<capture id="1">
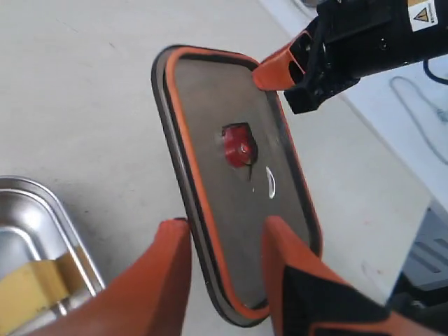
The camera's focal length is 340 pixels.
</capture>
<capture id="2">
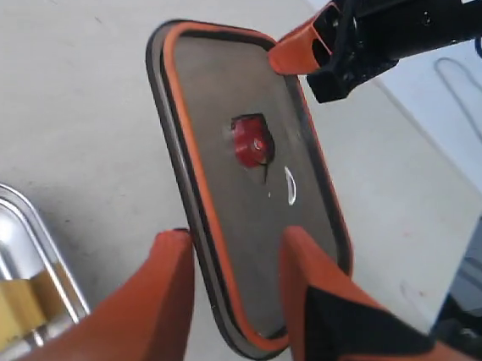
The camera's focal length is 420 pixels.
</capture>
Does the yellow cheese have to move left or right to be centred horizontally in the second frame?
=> right
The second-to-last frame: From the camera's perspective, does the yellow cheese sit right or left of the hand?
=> left
